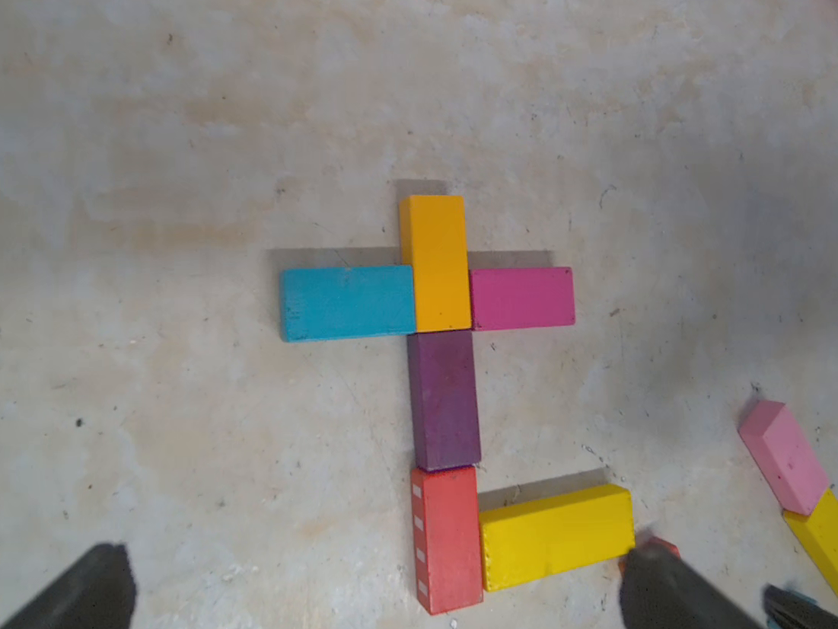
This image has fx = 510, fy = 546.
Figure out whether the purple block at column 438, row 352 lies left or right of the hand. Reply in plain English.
Relative to the gripper, the purple block at column 438, row 352 is on the right.
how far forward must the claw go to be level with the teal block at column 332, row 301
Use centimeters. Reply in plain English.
The along-axis distance from the fingertips to the teal block at column 332, row 301 works out to 12.8 cm.
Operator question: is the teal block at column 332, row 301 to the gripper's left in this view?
yep
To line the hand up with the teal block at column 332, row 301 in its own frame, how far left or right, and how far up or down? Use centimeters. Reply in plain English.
The alignment correction needed for the teal block at column 332, row 301 in the gripper's own frame is 1.1 cm left and 2.6 cm down.
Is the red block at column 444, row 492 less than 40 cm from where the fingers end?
yep
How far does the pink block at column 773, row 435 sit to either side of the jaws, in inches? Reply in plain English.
Lining my fingers up with the pink block at column 773, row 435 takes a sideways move of 9.6 in right.
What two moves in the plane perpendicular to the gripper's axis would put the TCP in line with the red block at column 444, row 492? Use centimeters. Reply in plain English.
The in-plane displacement from the gripper axis to the red block at column 444, row 492 amounts to 3.8 cm right and 10.2 cm down.
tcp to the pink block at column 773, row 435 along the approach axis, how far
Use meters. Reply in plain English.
Along the gripper's pointing direction, the pink block at column 773, row 435 lies ahead of the fingertips by 0.164 m.
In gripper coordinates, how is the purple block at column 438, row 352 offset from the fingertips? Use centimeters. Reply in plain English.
Using the gripper's own axes, the move from the fingertips to the purple block at column 438, row 352 is 3.7 cm right, 5.3 cm down and 13.2 cm forward.
